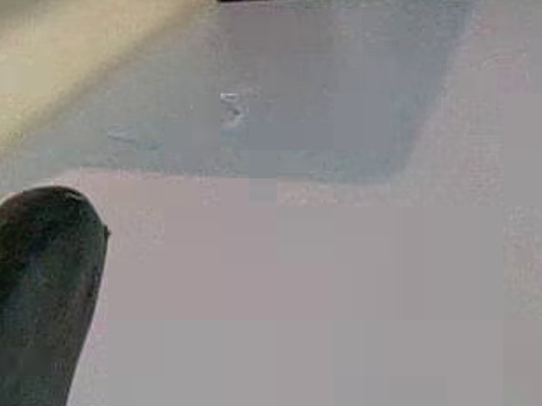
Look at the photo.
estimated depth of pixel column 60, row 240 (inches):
3
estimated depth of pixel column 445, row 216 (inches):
14
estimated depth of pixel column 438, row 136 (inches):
17
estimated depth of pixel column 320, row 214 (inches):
15
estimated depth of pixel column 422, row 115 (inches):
18
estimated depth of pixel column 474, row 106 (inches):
18
